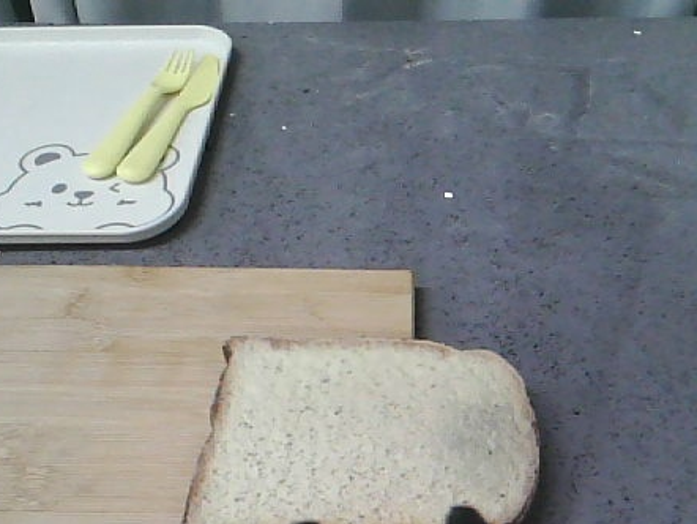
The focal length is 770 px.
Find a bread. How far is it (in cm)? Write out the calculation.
Position in the image: (361, 437)
Edges: (201, 453), (538, 453)
Size in pixels = 538 − 201 = 337 px
Actual size ≈ 13.6 cm
Distance from the camera = focal length × actual size / size in pixels = 770 × 13.6 / 337 = 31.1 cm
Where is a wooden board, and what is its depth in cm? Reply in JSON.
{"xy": [46, 390], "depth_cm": 36.2}
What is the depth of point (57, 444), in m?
0.34
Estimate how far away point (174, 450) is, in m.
0.34
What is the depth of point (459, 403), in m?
0.33
